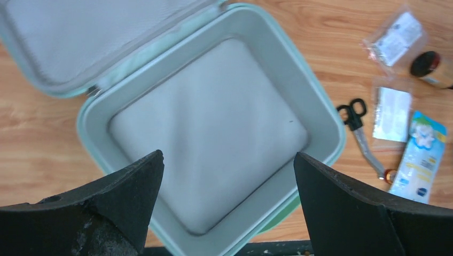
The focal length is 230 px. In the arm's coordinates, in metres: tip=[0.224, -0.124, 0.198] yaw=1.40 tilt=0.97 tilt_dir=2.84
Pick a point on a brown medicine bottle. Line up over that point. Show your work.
Brown medicine bottle: at (431, 68)
Spot straight below the gripper: (203, 150)
Error right in the picture ~ 0.368 m
Error up in the picture ~ 0.139 m
Picture right, in the arm's axes = (cos(yaw), sin(yaw)) = (cos(1.40), sin(1.40)) = (0.170, 0.985)
Picture up, in the arm's axes = (-sin(yaw), cos(yaw)) = (-0.985, 0.170)
Move = error right * picture right + error up * picture up = 0.368 * (0.170, 0.985) + 0.139 * (-0.985, 0.170) = (-0.074, 0.386) m
New position = tip + move = (0.224, -0.124) + (-0.074, 0.386) = (0.150, 0.262) m
Length of the move = sqrt((-0.074)**2 + 0.386**2) = 0.393 m
Already lined up (within 0.02 m)? 0.393 >= 0.02, so no
